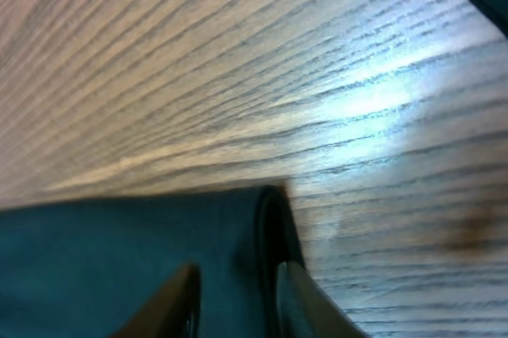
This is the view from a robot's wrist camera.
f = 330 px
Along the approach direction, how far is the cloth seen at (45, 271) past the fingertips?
9.2 cm
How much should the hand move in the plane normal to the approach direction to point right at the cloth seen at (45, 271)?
left 12.9 cm, then down 8.8 cm
